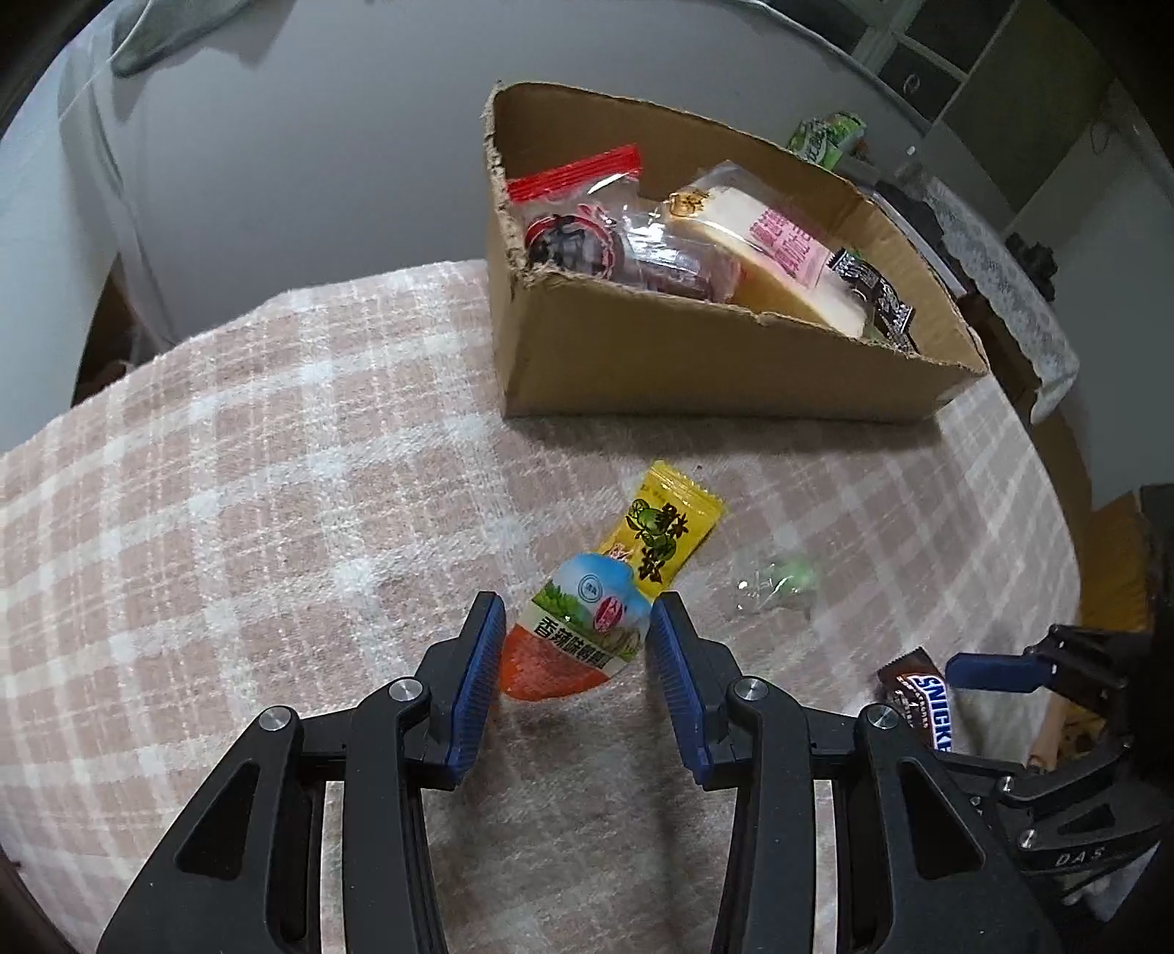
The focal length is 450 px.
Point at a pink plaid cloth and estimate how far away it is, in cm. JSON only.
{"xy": [257, 478], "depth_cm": 11.8}
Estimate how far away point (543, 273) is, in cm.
9.4
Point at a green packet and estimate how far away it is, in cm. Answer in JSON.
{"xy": [825, 136], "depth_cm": 54.6}
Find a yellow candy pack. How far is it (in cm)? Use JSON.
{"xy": [660, 529], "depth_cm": 13.9}
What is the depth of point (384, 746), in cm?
6.0
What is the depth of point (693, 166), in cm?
21.0
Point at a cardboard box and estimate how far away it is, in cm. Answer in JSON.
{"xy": [660, 366], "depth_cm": 12.8}
